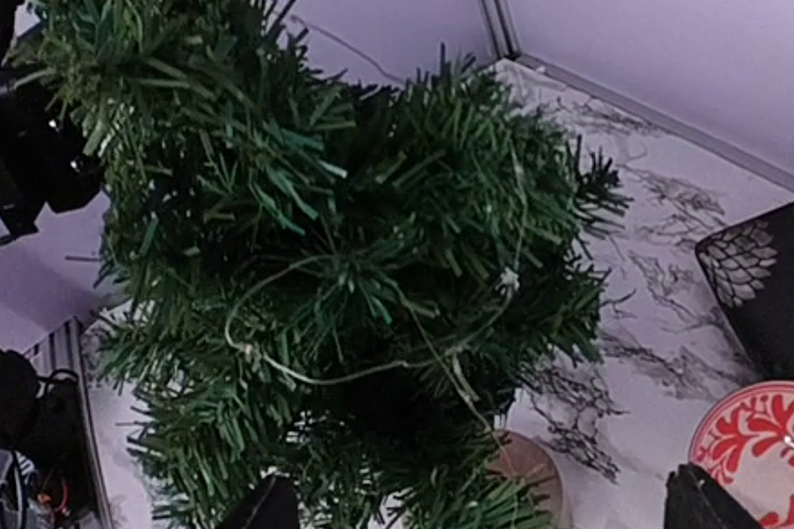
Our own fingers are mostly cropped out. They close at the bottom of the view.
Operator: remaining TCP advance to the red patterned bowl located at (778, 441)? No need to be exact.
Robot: Close to 19 cm.
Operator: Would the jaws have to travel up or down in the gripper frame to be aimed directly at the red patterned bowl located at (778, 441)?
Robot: Move the gripper down.
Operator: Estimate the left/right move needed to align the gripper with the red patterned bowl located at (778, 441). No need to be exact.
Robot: Something like 20 cm to the right.
